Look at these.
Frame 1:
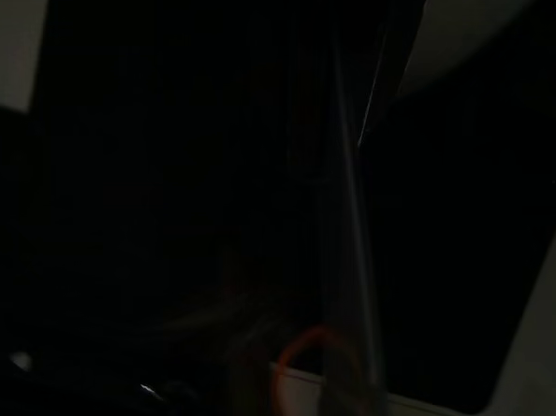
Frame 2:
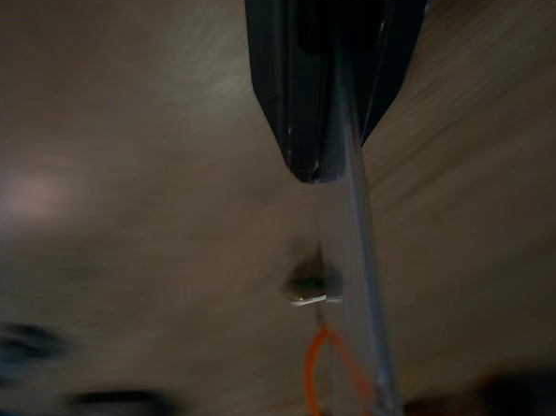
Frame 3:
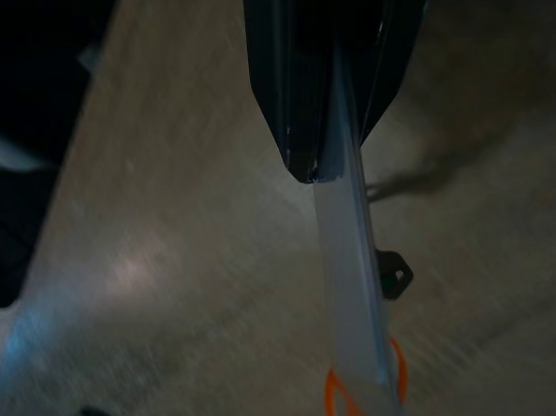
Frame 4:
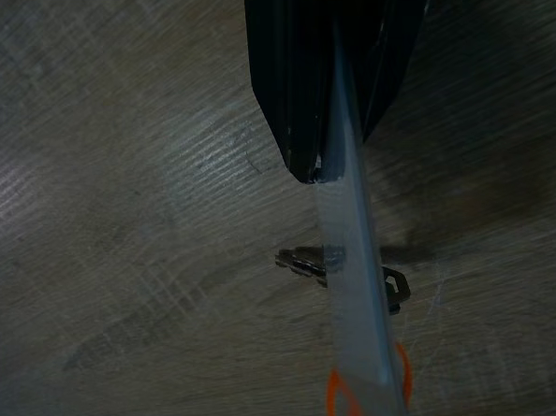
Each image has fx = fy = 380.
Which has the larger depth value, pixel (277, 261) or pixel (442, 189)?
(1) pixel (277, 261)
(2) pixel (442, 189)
(1) pixel (277, 261)
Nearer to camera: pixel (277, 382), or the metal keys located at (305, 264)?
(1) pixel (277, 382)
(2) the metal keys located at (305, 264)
(2) the metal keys located at (305, 264)
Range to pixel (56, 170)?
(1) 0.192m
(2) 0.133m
(1) 0.192m
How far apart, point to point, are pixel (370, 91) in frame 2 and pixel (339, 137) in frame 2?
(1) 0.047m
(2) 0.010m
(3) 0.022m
(2) 0.010m
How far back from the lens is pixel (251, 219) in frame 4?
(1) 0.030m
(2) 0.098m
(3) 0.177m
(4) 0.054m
(3) 0.177m
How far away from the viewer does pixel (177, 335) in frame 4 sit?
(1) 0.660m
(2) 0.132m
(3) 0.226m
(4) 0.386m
(3) 0.226m
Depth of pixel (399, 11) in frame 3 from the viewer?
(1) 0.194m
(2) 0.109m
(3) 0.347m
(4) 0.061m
(4) 0.061m
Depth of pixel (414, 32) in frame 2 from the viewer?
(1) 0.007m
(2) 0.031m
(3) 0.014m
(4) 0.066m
(4) 0.066m
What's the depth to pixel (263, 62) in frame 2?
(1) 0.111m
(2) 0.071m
(2) 0.071m
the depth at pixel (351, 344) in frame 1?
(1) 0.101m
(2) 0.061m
(2) 0.061m
